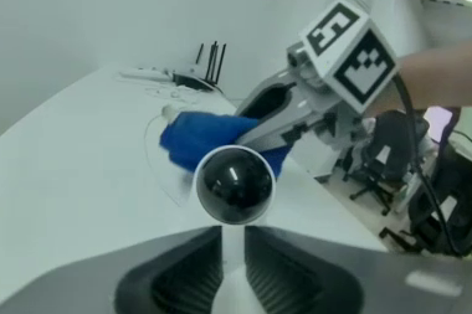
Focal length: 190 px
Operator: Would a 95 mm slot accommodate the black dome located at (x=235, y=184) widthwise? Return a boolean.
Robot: True
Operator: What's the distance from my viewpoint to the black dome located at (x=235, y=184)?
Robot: 0.130 m or so.
